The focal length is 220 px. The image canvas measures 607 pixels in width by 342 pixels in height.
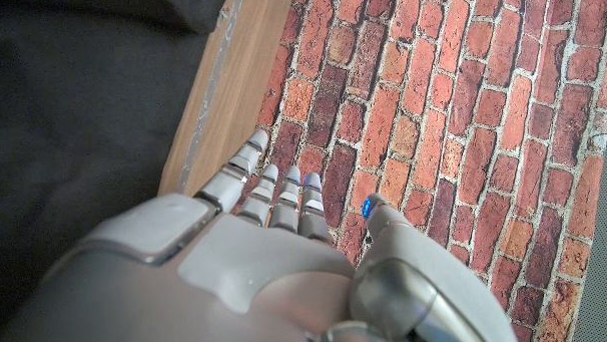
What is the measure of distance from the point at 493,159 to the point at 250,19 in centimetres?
61.9

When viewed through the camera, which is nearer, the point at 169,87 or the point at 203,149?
the point at 169,87

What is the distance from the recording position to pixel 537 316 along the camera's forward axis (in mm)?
542

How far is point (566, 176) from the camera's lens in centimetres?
54.7

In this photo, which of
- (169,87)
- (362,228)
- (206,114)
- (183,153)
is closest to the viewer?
(169,87)

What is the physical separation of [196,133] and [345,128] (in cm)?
36.6

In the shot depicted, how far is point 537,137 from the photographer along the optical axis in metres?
0.56

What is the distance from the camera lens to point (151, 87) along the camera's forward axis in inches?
5.68

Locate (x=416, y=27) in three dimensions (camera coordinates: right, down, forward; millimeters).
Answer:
(277, -326, 554)

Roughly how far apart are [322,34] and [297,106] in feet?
0.57

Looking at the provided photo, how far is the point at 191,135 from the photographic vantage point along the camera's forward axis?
23.1cm

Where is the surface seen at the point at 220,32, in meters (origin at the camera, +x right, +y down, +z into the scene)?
(-0.087, -0.134, 0.237)

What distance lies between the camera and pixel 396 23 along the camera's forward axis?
0.55 meters

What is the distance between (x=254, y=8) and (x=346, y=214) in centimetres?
40.5

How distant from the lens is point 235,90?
0.32 metres

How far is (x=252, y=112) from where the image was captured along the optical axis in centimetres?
44.4

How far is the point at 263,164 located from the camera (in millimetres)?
513

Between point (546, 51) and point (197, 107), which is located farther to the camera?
point (546, 51)

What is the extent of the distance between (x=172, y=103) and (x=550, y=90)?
84.2 centimetres

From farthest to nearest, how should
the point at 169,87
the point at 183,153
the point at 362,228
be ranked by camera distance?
1. the point at 362,228
2. the point at 183,153
3. the point at 169,87

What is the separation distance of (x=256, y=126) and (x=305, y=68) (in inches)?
6.77

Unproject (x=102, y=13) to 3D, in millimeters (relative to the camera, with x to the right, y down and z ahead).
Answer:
(-96, -70, 109)

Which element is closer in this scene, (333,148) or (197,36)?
(197,36)
